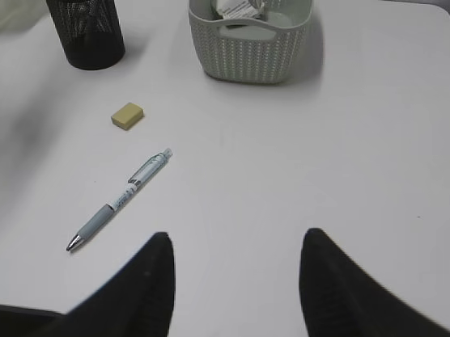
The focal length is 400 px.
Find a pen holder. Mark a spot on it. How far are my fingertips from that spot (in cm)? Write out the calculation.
Where the fingertips would meet: pixel (239, 262), depth ≈ 12.1 cm
Pen holder: pixel (86, 23), depth ≈ 47.8 cm
Ahead = object depth − fingertip depth = 47.8 − 12.1 = 35.7 cm
Right of the fingertips ≈ -18.7 cm
Down from the fingertips ≈ -21.1 cm
Straight-line distance = √(ahead² + right² + down²) = √(35.7² + (-18.7)² + (-21.1)²) = 45.5 cm
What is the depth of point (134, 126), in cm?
46.4
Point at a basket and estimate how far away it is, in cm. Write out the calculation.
Location: (239, 50)
Edges: (194, 42), (303, 42)
Apparent size = 303 − 194 = 109 px
Actual size ≈ 13.0 cm
Depth = focal length × actual size ÷ apparent size = 400 × 13.0 ÷ 109 = 47.7 cm
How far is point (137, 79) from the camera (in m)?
0.515
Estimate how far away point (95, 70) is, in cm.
52.4
